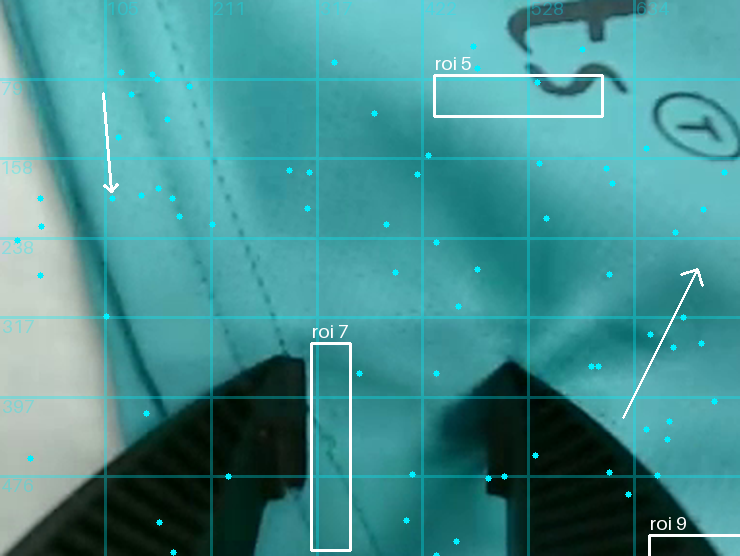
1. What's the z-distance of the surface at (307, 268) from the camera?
5.6 inches.
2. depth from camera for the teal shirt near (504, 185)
5.4 inches.
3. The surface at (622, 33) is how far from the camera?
5.6 inches.
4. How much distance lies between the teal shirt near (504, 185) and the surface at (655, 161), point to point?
0.9 inches.
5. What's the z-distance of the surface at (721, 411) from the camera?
5.7 inches.
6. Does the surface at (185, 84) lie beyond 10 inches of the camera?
No.
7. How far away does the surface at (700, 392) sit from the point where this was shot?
5.7 inches.
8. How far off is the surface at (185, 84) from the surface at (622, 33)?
2.8 inches.
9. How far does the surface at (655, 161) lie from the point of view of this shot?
5.4 inches.
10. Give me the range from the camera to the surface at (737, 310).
5.5 inches.
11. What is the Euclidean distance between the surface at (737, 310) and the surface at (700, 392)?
0.6 inches.
